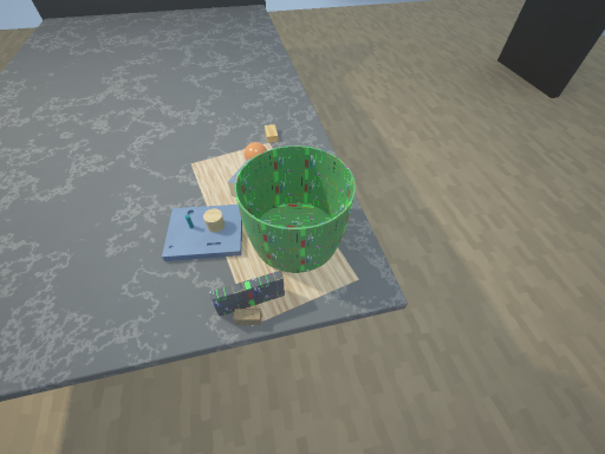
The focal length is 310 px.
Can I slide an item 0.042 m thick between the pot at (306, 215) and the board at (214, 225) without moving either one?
no
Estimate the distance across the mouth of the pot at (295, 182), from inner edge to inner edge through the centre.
0.230 m
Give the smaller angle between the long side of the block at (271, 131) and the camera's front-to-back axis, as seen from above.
12 deg
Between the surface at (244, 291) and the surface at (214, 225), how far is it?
0.202 m
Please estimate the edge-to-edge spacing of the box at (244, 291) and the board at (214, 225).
0.110 m
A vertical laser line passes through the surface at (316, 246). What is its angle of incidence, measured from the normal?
87 deg
